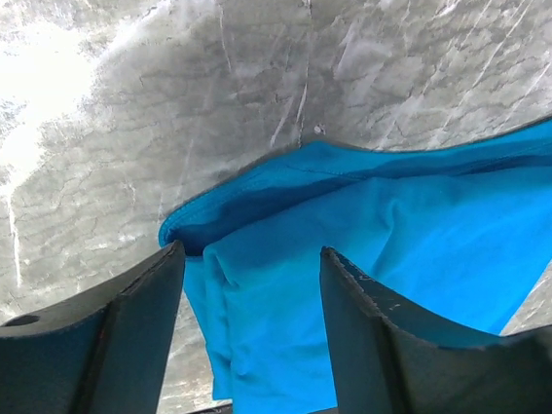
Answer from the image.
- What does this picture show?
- A piece of blue fabric lies on a scuffed grey surface, with two dark gripper fingers reaching in from the bottom edge.
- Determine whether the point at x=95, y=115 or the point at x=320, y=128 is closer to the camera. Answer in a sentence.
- Between the point at x=95, y=115 and the point at x=320, y=128, the lens is nearest to the point at x=95, y=115.
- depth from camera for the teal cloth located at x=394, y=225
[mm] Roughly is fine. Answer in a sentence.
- Looking through the camera, the teal cloth located at x=394, y=225 is about 190 millimeters away.
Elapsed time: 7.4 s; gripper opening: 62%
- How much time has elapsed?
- 7.4 s
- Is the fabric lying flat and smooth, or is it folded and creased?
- It is folded over itself and creased.
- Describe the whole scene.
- A bright blue cloth is spread with folds across the lower right of a mottled, shiny grey surface covered in pale scratches. Two dark gripper fingers come in from the bottom, one near the left end of the cloth and one over it. A bright patch of glare shows at the upper left.
